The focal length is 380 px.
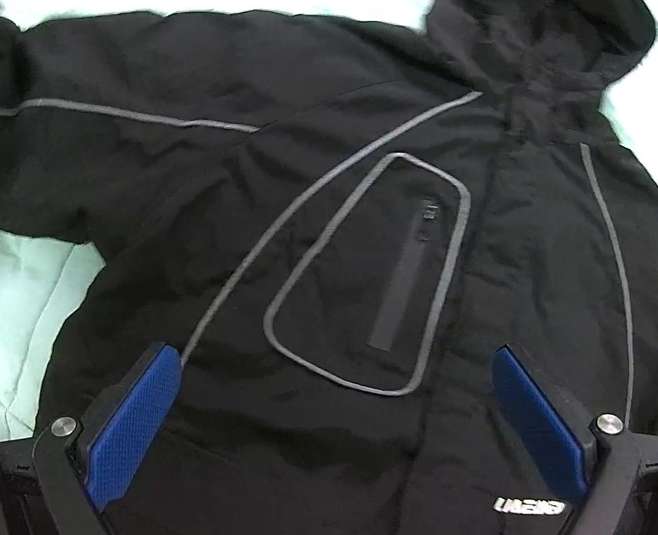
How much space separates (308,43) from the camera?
0.26 meters

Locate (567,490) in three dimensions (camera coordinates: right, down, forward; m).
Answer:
(0.052, 0.052, 0.061)

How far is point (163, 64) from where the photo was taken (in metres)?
0.24

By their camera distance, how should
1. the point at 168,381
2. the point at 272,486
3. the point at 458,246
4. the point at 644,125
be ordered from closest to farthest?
1. the point at 168,381
2. the point at 272,486
3. the point at 458,246
4. the point at 644,125

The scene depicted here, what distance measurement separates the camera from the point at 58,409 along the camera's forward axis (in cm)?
18.6

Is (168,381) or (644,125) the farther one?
(644,125)

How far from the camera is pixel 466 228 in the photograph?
257 mm

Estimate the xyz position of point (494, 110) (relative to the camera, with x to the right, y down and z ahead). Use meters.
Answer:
(0.135, -0.126, 0.268)

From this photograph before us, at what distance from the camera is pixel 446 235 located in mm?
254

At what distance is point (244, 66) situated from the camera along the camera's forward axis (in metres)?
0.25

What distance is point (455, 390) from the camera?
9.17 inches

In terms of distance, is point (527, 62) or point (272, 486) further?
point (527, 62)

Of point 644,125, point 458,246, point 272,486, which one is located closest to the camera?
point 272,486

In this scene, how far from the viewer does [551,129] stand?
0.899 ft

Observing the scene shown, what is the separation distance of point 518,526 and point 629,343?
6.91 inches

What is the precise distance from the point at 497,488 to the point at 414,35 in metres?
0.35

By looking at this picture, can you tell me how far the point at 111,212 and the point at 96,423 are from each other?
0.18 m

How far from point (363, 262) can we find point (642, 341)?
0.26 meters

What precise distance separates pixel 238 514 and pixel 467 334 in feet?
0.62

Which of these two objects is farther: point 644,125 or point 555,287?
point 644,125

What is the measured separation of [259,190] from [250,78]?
0.299 feet

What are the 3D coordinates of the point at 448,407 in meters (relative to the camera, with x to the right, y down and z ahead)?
(0.078, 0.094, 0.230)

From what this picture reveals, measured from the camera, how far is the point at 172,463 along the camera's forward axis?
195mm
